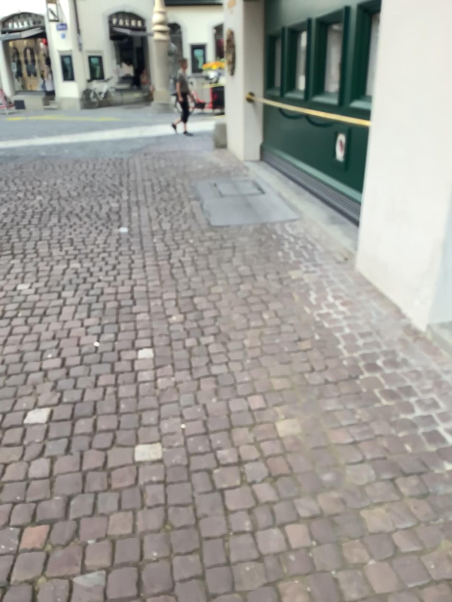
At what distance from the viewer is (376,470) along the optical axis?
194 centimetres

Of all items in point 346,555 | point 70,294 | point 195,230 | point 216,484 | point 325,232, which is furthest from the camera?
point 195,230

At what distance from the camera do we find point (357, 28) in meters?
4.20

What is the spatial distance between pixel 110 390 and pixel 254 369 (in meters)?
0.74

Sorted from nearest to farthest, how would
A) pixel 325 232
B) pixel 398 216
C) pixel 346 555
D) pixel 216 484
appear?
pixel 346 555 < pixel 216 484 < pixel 398 216 < pixel 325 232

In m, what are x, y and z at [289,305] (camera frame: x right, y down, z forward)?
(0.42, 0.07, 3.23)

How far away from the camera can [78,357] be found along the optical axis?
279 cm

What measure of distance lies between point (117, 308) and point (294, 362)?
131cm

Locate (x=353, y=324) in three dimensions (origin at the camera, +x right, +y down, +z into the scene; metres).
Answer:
(0.76, 0.18, 2.96)

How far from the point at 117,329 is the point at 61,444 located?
101 centimetres

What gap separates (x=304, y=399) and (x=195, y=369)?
61 centimetres

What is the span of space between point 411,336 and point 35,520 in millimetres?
2095

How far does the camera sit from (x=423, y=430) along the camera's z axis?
211 cm

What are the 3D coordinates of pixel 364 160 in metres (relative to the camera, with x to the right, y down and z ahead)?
(1.15, -1.10, 4.08)

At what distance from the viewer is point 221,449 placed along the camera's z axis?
82.8 inches

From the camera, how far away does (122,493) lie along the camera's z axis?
1.91 metres

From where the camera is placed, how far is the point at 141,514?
182 cm

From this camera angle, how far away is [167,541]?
171 cm

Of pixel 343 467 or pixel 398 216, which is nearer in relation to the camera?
pixel 343 467

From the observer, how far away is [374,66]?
3.19 m

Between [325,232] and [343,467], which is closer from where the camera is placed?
[343,467]

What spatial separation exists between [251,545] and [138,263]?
8.89 ft

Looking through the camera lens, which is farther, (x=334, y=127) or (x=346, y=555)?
(x=334, y=127)
